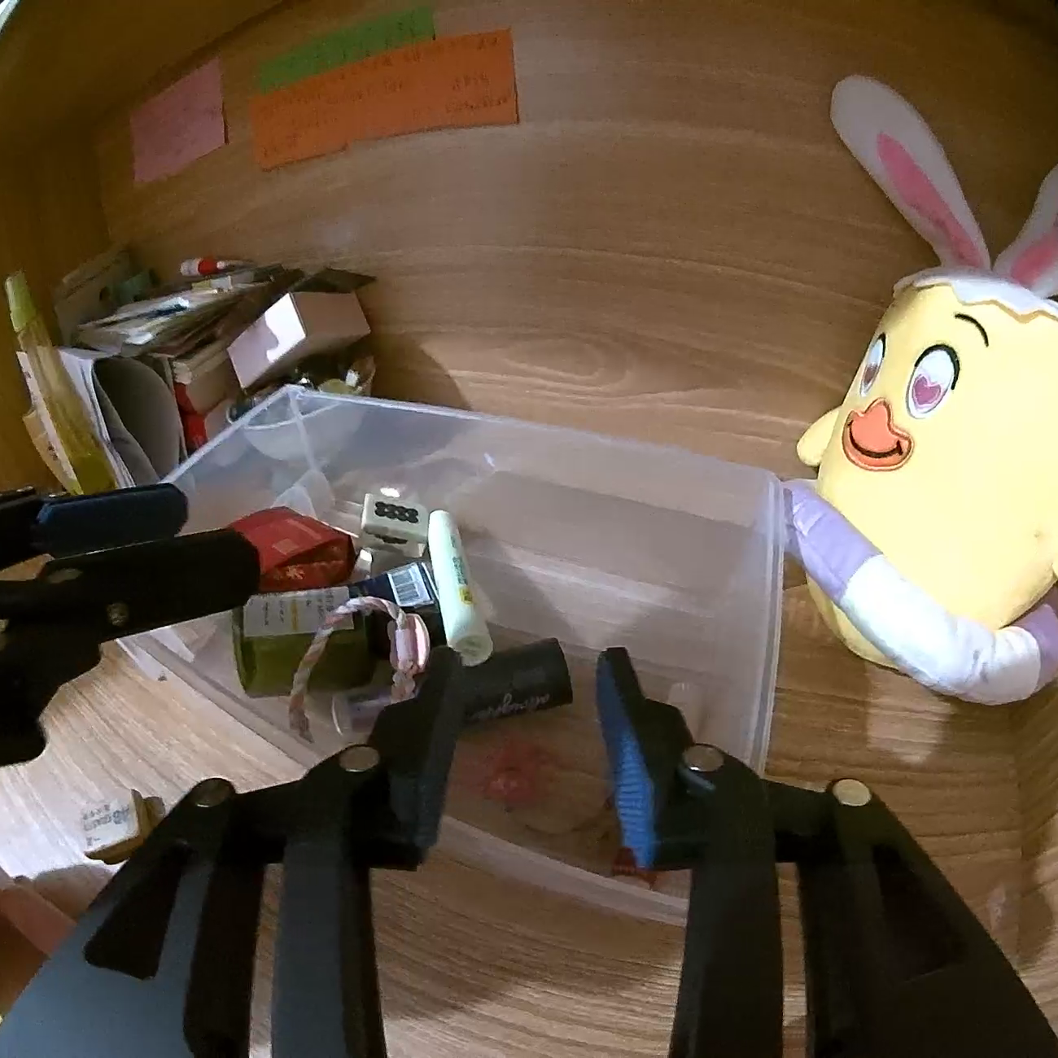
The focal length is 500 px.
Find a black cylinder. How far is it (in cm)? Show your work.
Pixel: (518, 692)
Edge pixels: (505, 649), (519, 714)
Size in pixels = sqrt((519 - 505)**2 + (714 - 649)**2) = 66 px
Actual size ~ 2.4 cm
Depth = focal length * actual size / size in pixels = 500 * 2.4 / 66 = 18.2 cm
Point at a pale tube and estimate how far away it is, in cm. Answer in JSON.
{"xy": [457, 586], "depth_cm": 19.6}
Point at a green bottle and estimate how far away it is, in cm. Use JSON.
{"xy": [290, 636], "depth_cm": 16.2}
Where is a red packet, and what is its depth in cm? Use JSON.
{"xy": [290, 544], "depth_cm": 21.1}
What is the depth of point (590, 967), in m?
0.12
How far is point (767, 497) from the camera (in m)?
0.18
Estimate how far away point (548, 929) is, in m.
0.13
